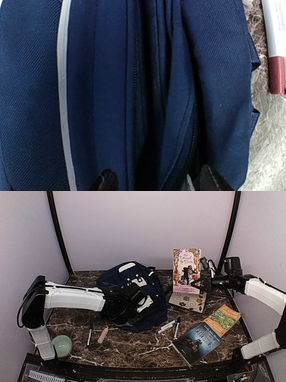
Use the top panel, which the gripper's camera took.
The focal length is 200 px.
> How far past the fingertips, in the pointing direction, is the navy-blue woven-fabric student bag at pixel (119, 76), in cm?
4.6 centimetres in the pointing direction.
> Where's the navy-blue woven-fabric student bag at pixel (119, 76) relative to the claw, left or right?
left
